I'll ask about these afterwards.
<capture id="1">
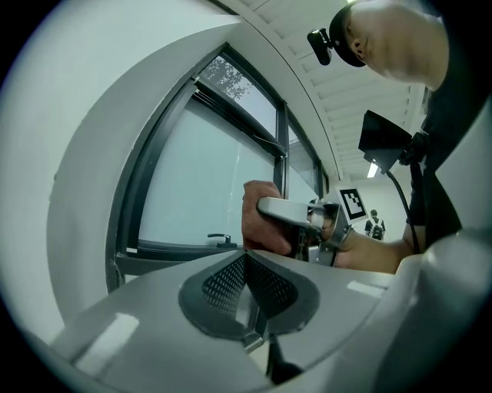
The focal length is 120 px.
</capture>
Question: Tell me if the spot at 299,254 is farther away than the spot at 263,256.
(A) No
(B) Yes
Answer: B

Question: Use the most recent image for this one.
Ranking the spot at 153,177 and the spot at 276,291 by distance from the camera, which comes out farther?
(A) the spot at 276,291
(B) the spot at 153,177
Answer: B

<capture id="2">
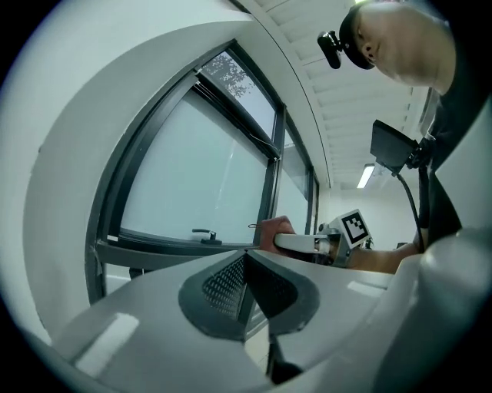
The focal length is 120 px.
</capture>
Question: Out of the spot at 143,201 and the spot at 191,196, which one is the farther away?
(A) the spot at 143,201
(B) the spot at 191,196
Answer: B

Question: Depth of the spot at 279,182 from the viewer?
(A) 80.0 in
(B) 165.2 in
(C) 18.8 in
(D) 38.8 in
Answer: D

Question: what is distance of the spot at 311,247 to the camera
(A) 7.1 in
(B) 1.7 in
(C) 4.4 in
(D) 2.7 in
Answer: A

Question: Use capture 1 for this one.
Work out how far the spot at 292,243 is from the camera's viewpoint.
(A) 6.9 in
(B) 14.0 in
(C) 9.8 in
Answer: A

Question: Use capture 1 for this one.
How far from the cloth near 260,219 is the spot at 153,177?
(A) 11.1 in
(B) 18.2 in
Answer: B

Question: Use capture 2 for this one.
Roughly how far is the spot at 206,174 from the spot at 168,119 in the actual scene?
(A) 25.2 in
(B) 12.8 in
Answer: B

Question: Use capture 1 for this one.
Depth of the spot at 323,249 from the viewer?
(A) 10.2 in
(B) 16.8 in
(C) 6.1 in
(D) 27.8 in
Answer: C

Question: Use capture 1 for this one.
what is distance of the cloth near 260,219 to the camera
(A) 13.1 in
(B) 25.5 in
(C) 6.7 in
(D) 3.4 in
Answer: C

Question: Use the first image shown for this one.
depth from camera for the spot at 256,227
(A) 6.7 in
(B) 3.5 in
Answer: A

